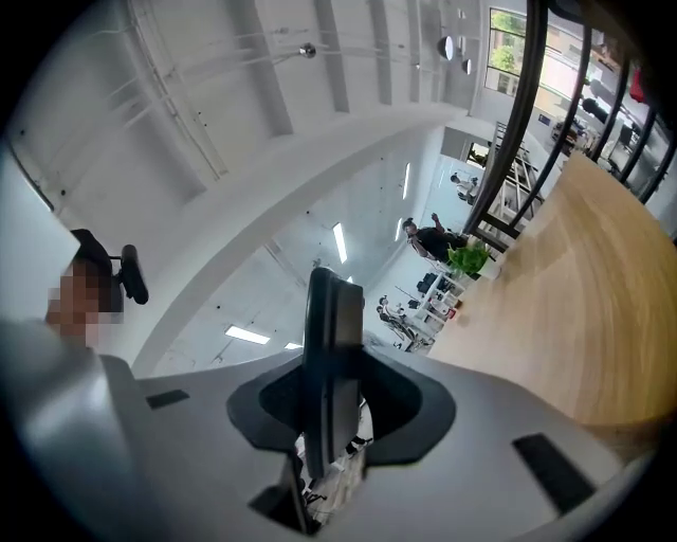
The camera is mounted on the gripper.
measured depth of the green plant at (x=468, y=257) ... 0.64 m
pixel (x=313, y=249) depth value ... 3.77 m
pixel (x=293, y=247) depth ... 3.25 m
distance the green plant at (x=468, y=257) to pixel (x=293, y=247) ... 3.08 m
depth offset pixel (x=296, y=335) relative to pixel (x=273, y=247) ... 2.12 m
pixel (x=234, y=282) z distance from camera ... 2.36 m
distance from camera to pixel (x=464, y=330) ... 0.65 m
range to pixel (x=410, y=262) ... 6.11 m
